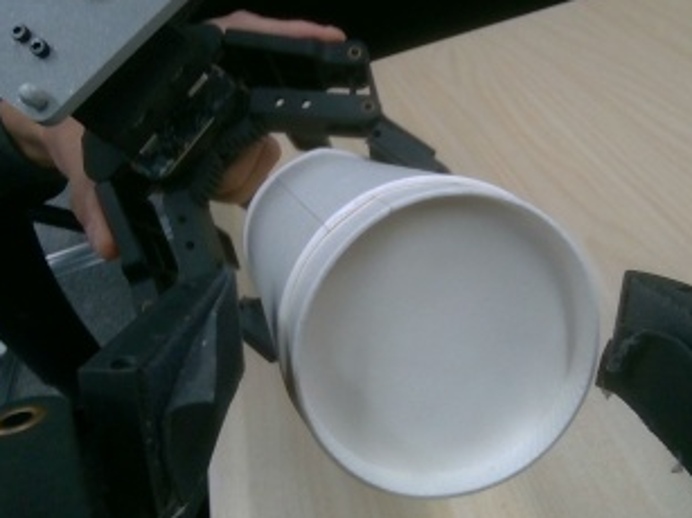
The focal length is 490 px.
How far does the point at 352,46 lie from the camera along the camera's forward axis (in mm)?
184

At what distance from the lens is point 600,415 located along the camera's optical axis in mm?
221

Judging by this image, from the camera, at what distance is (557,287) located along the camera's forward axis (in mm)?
91

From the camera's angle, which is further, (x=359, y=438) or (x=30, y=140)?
(x=30, y=140)

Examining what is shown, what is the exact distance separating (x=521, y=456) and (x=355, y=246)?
70mm

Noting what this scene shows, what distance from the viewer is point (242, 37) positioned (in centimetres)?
18.2

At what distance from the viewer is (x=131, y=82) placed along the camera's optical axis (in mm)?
156

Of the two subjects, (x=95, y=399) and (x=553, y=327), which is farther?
(x=553, y=327)

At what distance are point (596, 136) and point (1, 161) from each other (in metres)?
0.366

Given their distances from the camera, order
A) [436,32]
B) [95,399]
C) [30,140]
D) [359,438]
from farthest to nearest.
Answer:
[436,32]
[30,140]
[359,438]
[95,399]

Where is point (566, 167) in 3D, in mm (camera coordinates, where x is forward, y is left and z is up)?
(326, -152, 63)

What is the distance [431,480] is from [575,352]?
0.156ft

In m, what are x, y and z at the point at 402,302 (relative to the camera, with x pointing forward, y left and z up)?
(0.090, -0.011, -0.008)

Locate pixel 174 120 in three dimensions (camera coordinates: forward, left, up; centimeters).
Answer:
(17.5, 5.9, 4.8)

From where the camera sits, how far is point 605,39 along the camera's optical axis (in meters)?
0.413

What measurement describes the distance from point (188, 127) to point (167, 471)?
0.443ft

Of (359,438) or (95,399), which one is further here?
(359,438)

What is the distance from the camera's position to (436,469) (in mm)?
116

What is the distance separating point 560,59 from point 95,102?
1.258ft

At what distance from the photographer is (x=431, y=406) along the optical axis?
4.52 inches

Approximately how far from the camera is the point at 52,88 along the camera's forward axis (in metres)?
0.129

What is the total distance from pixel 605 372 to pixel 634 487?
14.9 cm

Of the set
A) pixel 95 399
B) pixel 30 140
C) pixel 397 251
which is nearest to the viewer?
pixel 95 399
